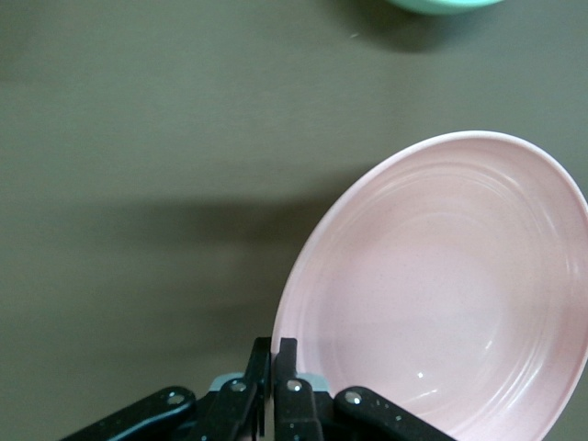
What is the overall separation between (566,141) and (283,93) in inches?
8.18

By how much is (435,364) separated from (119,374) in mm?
203

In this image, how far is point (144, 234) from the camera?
0.739 feet

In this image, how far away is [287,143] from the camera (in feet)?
0.747

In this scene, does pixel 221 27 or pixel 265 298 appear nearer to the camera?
pixel 221 27

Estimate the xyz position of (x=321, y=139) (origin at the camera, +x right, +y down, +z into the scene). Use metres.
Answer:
(0.016, -0.055, 0.230)

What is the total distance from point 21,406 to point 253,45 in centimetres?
27.6

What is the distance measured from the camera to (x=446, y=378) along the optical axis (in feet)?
0.651

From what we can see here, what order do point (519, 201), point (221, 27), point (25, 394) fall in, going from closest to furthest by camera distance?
point (519, 201)
point (221, 27)
point (25, 394)

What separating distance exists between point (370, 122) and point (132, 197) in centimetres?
15.9

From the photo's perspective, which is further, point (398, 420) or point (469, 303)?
point (469, 303)

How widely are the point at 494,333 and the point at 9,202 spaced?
0.293 meters

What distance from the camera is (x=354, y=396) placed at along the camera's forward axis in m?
0.109

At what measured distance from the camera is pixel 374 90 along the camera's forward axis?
23.0 centimetres

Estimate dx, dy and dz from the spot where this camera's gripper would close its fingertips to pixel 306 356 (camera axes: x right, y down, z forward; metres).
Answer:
(0.015, 0.002, 0.009)

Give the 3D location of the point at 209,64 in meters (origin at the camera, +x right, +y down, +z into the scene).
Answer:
(-0.053, -0.096, 0.213)

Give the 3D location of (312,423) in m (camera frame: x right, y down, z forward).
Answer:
(0.004, 0.051, 0.091)

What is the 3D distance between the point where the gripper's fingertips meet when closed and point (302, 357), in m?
0.015

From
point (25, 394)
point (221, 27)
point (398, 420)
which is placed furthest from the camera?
point (25, 394)

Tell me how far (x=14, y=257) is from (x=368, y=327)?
0.216 meters

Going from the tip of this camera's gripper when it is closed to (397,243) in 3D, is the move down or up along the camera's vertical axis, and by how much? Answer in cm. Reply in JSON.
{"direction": "up", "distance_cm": 5.3}

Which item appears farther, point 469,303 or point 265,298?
point 265,298

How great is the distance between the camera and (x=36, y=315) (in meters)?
0.224

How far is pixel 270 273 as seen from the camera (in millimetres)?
241

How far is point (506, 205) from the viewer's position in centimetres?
17.8

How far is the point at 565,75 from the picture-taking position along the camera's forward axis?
0.809 ft

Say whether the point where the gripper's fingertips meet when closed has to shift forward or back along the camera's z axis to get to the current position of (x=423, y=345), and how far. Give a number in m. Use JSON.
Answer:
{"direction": "forward", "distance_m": 0.029}
